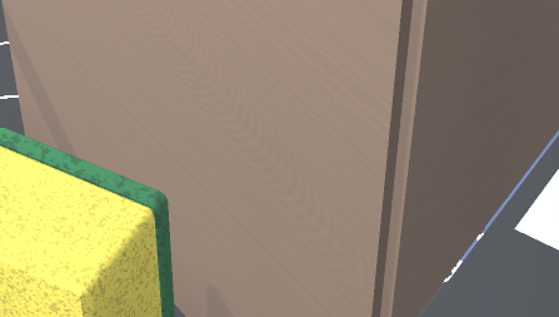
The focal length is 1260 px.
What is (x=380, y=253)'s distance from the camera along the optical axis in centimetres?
34.7

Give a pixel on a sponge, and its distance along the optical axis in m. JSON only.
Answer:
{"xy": [51, 281], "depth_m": 0.331}

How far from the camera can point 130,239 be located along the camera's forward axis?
341 mm

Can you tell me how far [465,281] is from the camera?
0.708 ft

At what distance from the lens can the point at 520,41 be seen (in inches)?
12.59

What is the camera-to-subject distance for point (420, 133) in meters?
0.315

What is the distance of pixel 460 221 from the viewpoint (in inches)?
14.03

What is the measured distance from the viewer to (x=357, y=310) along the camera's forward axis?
1.219ft

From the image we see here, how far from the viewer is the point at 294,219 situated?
379 mm
